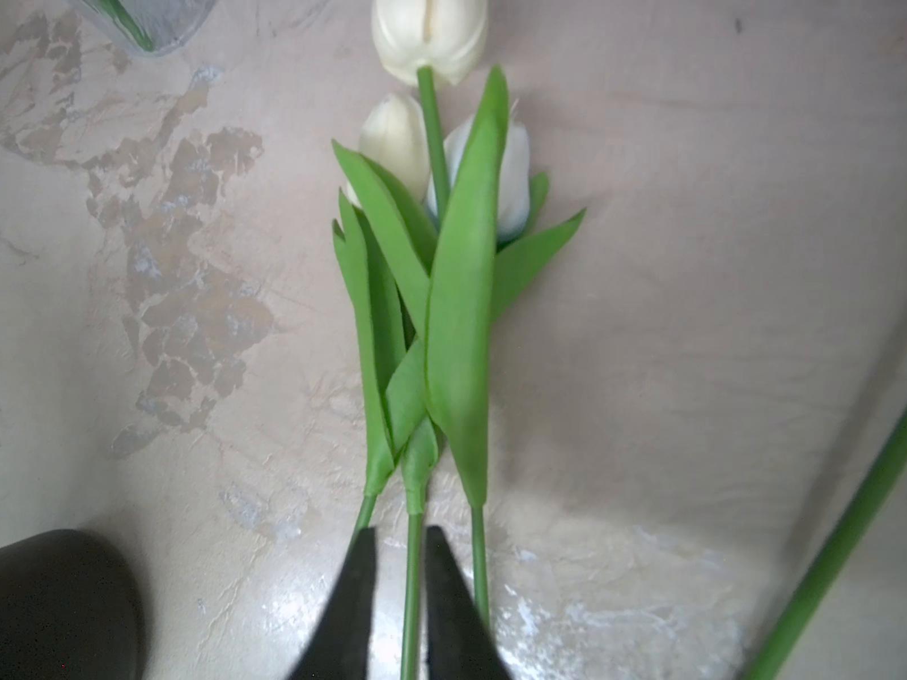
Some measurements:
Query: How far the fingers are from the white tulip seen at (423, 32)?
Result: approx. 14.7 centimetres
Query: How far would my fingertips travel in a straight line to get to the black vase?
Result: approx. 16.8 centimetres
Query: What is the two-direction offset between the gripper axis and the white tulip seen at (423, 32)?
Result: 1.0 centimetres to the right / 11.4 centimetres up
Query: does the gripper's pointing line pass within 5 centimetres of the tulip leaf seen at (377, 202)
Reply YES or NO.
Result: NO
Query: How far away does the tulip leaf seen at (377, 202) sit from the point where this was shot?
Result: approx. 11.4 centimetres
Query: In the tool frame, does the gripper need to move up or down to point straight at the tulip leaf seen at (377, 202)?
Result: up
